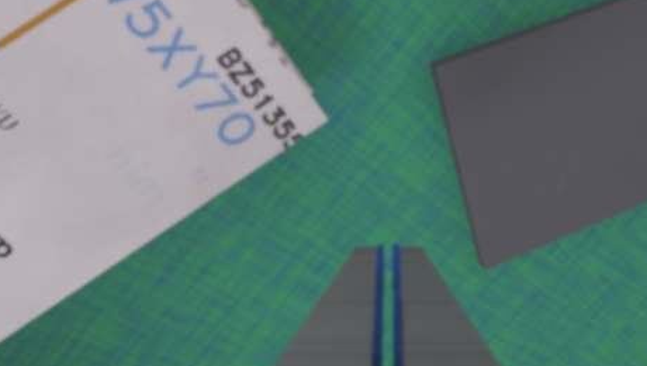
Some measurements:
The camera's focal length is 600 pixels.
depth to the tile @ x=559, y=124: 17 cm
3D dist the surface at x=221, y=214 to the tile @ x=559, y=124: 10 cm
the surface at x=362, y=95–the surface at x=545, y=241 distance: 8 cm
sensor-to-surface at x=550, y=324 distance: 21 cm
distance from the surface at x=191, y=216 to the surface at x=550, y=324: 13 cm
